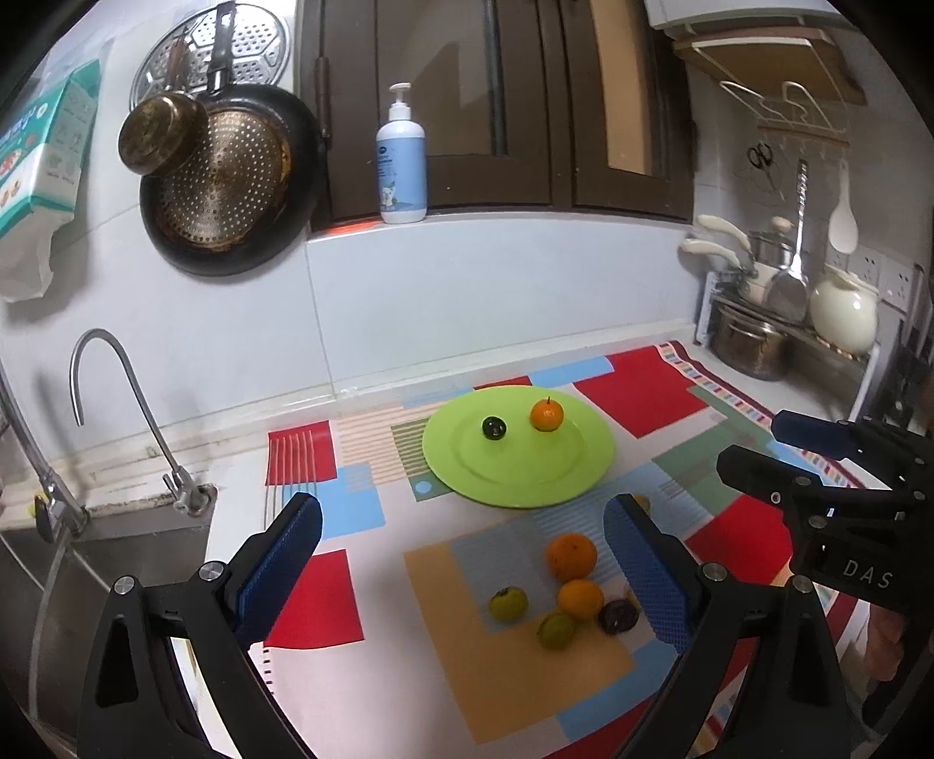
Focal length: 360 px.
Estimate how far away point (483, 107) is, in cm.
40.9
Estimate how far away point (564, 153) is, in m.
0.465
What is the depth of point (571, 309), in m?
0.534
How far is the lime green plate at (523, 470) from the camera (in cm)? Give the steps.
Real size ≈ 21.7 cm
Edge pixels: (422, 447), (614, 447)
Apparent size = 614 - 422 = 192 px
Distance from the camera = focal length · real size / apparent size = 360 · 21.7 / 192 = 40.7 cm
